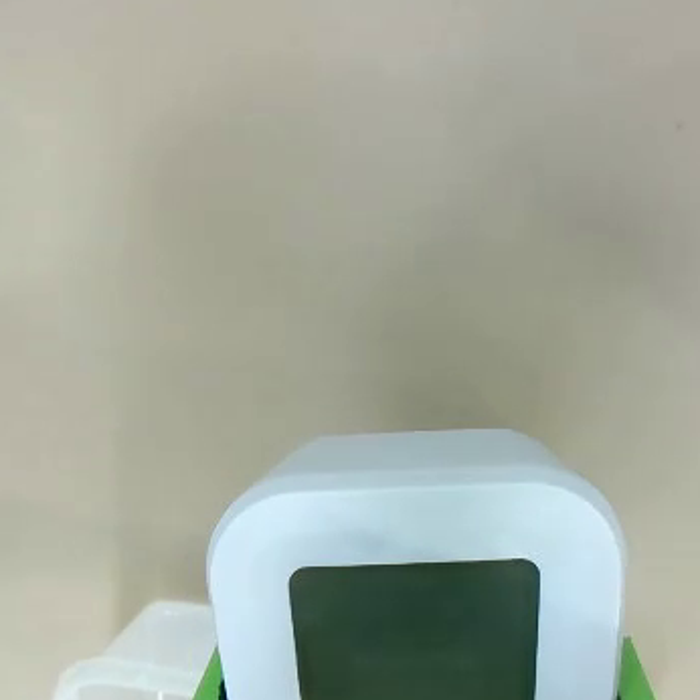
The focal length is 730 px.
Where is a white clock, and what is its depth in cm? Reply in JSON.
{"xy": [415, 587], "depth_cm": 10.5}
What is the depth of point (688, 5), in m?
0.291
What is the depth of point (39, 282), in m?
0.356
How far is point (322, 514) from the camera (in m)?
0.104
